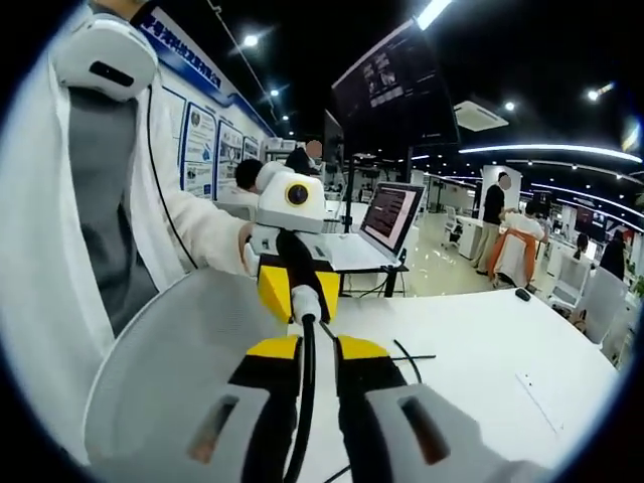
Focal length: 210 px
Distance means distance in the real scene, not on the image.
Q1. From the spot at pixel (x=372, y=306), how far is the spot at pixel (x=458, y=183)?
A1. 550.2 cm

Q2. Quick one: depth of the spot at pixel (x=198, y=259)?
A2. 30.4 cm

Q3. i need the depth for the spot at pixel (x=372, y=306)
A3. 64.1 cm

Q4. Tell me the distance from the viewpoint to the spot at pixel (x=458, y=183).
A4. 457.2 cm

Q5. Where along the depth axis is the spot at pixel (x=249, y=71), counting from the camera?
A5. 216.9 cm

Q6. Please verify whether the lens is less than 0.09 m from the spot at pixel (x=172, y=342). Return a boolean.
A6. false

